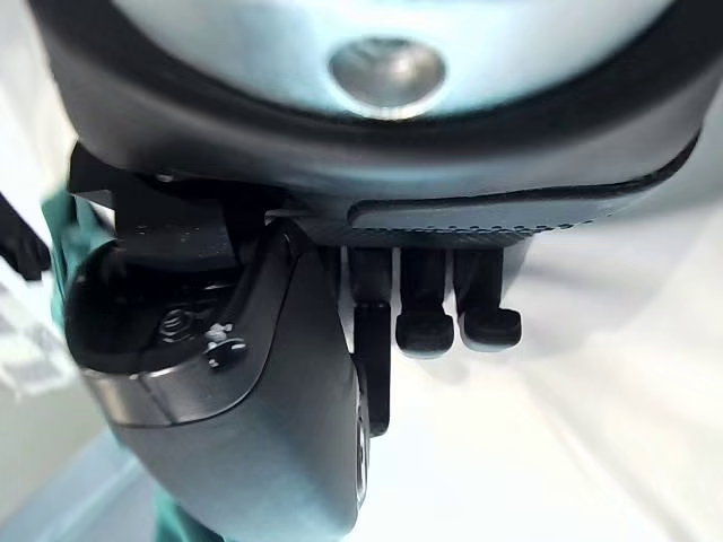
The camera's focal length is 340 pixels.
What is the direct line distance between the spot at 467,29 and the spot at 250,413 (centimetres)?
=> 5.7 cm
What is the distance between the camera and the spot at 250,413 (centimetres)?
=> 4.9 cm
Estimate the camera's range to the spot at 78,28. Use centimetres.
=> 3.6 cm
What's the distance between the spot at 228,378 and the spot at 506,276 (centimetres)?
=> 11.9 cm
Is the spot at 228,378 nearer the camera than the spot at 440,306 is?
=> Yes
